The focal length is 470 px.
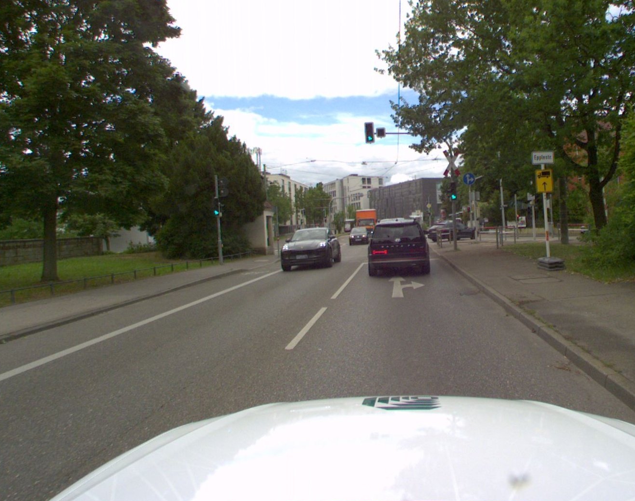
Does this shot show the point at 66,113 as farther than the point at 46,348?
Yes

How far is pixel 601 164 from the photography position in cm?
1501

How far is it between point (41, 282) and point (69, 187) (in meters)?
4.35

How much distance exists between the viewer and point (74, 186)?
1461 cm

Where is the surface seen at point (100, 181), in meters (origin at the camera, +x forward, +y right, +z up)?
(14.57, -6.07, 2.03)

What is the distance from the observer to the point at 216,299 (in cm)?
1166

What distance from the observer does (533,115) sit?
46.4ft

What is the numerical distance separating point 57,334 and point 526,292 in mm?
8526

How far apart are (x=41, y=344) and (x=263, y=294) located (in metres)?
4.53

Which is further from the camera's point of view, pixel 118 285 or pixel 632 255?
pixel 118 285

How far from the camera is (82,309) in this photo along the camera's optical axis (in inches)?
465

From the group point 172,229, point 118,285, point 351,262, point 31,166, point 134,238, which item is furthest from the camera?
point 134,238

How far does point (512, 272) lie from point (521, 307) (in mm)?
4495

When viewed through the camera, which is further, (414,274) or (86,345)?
(414,274)

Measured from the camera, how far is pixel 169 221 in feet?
91.9

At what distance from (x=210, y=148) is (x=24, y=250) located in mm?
10655

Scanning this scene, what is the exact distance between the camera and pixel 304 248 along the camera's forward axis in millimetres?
18422

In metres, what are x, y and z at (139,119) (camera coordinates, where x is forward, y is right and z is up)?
(14.53, -5.05, 3.83)

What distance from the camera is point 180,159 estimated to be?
25.3 m

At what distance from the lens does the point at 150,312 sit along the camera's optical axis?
10.7 m

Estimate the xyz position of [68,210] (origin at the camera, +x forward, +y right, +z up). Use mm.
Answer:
(17055, -8053, 1376)

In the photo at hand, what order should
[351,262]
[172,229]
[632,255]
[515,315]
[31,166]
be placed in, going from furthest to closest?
[172,229]
[351,262]
[31,166]
[632,255]
[515,315]

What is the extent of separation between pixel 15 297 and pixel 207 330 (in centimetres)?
943
